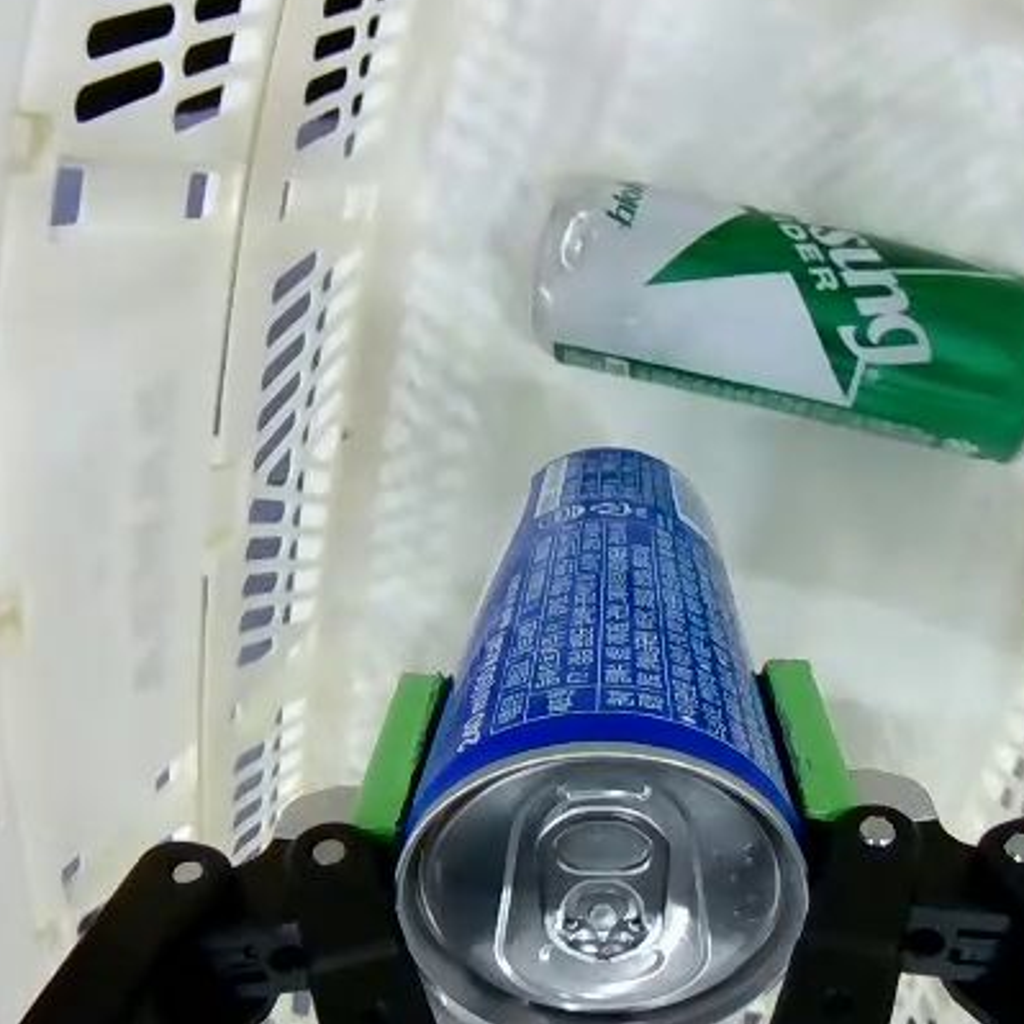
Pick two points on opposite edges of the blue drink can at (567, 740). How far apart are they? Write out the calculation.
True size ≈ 4.4 cm
Edge pixels: (432, 740), (773, 740)
Size in the image = 773 - 432 = 341 px
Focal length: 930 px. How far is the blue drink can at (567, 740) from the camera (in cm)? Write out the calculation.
Distance = focal length * true size / size in the image = 930 * 4.4 / 341 = 12.0 cm
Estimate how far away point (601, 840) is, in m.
0.106
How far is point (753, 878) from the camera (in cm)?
10.8
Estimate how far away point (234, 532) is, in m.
0.229
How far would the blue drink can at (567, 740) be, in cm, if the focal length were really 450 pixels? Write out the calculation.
Distance = focal length * true size / size in the image = 450 * 4.4 / 341 = 5.8 cm
